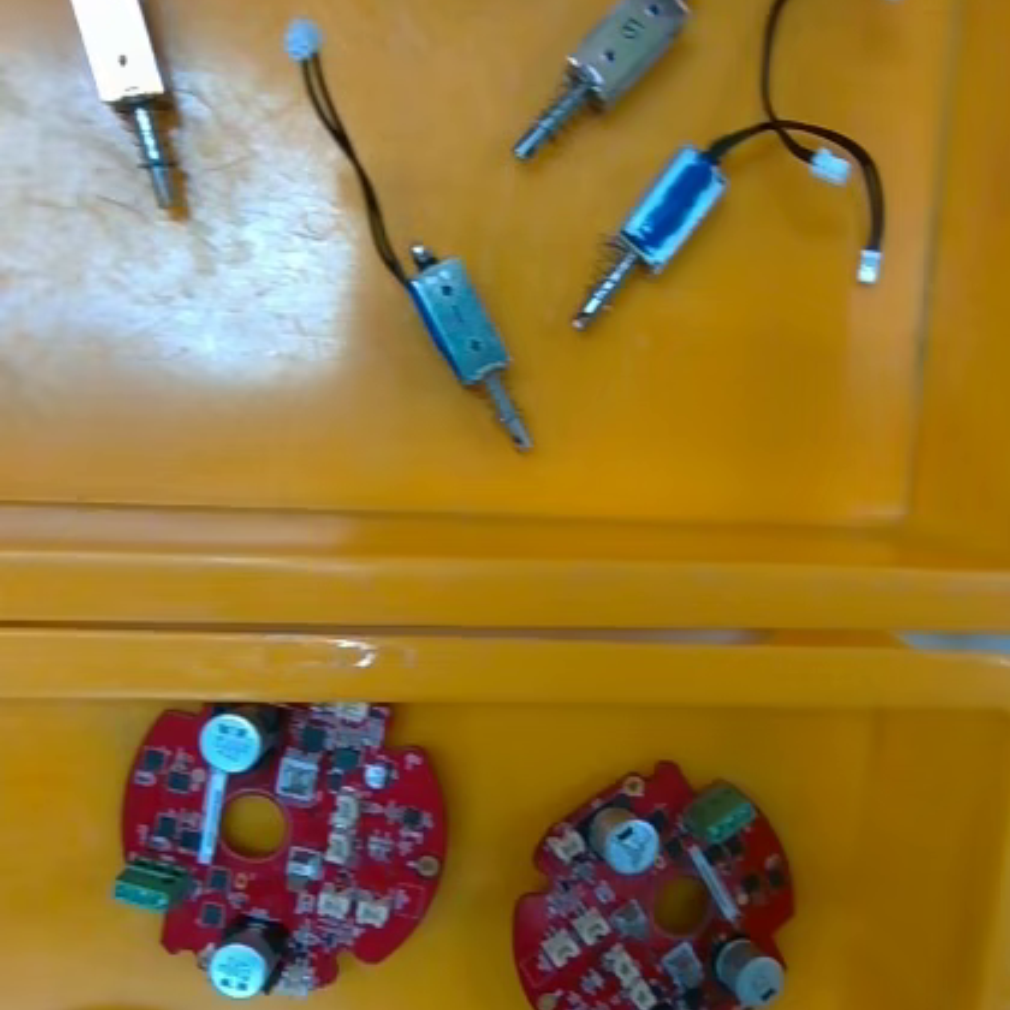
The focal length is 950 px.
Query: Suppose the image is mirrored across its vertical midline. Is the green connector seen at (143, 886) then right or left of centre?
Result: Right.
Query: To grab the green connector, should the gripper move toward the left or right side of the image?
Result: Left.
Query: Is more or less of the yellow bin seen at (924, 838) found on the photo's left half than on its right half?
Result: Less.
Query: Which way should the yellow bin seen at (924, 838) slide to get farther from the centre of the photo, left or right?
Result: Right.
